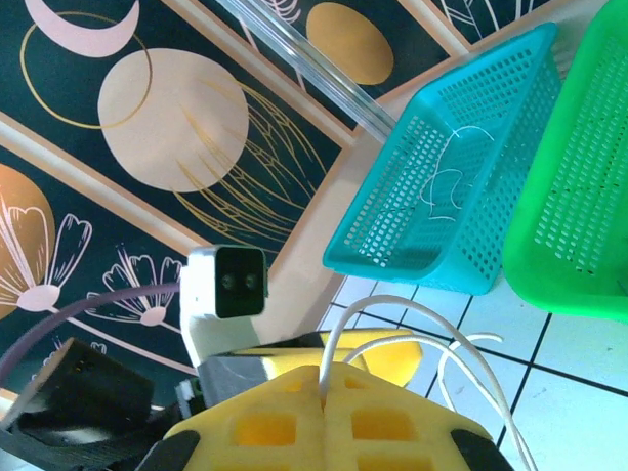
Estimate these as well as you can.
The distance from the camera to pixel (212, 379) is 17 cm.
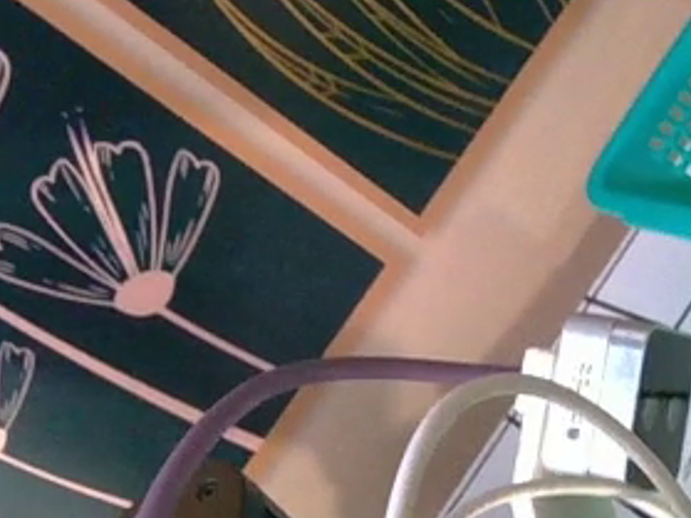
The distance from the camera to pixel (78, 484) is 70 cm.
